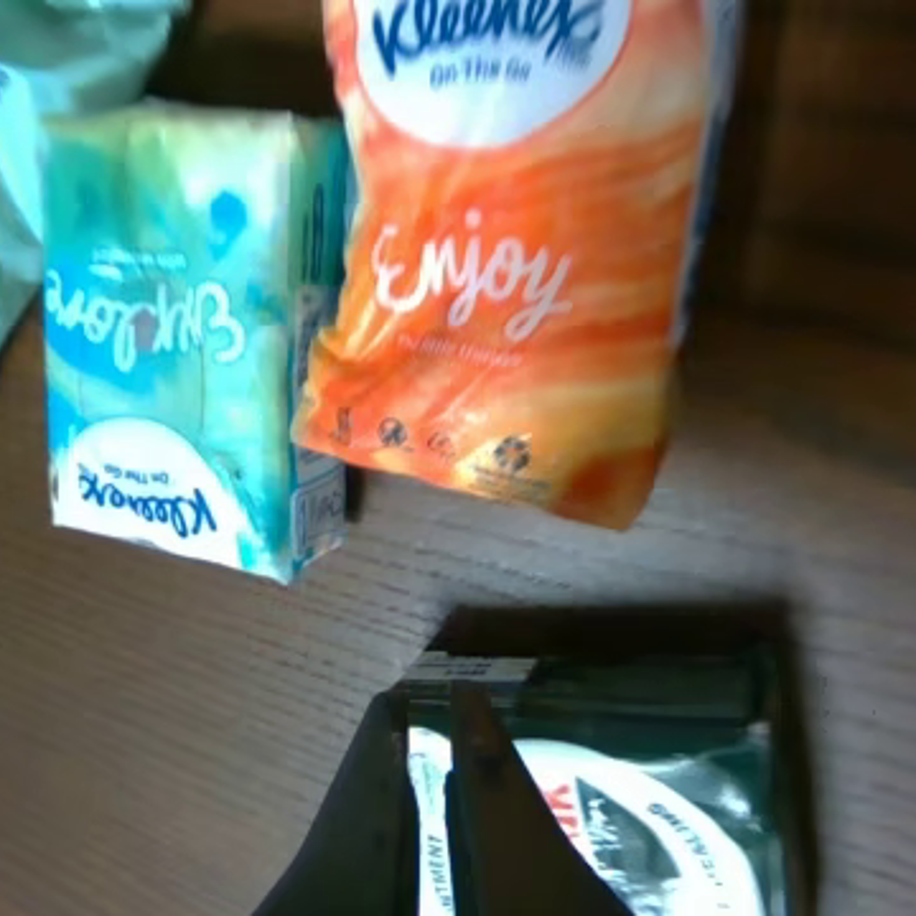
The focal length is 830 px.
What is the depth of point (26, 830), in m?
0.22
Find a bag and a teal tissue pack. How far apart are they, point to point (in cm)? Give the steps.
Bag: at (530, 105), depth: about 10.1 cm
Teal tissue pack: at (192, 192), depth: about 12.6 cm
Difference in the image plane: about 4.8 cm
Depth difference = 12.6 - 10.1 = 2.5 cm
Straight-line distance = sqrt(difference in the image plane^2 + depth difference^2) = sqrt(4.8^2 + 2.5^2) = 5.4 cm
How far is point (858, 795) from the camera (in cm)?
13.0
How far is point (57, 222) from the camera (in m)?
0.14
